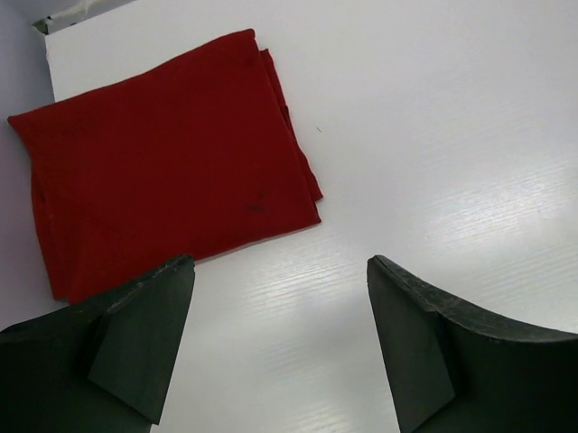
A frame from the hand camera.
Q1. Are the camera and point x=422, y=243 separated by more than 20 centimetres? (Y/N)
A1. Y

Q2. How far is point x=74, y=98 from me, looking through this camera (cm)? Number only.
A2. 37.1

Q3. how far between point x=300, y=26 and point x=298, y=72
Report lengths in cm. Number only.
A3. 5.7

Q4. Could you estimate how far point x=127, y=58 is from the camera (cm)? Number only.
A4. 40.8

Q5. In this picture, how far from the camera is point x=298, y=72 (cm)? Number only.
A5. 37.2

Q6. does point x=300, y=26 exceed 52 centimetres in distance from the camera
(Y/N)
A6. N

